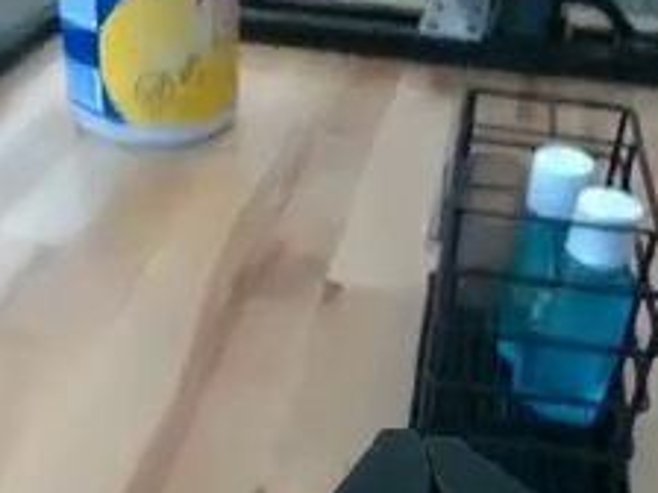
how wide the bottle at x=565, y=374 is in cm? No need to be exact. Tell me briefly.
Just about 3 cm.

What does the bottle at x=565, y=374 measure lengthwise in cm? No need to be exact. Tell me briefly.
10 cm, roughly.

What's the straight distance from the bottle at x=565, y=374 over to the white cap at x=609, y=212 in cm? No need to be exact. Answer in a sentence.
It comes to 7 cm.

